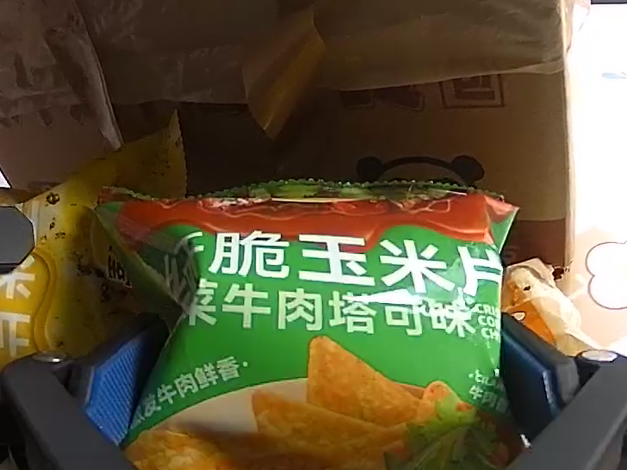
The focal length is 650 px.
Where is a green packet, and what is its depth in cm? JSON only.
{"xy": [327, 361], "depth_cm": 10.7}
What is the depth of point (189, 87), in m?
0.231
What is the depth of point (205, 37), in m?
0.216
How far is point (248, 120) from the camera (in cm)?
23.4
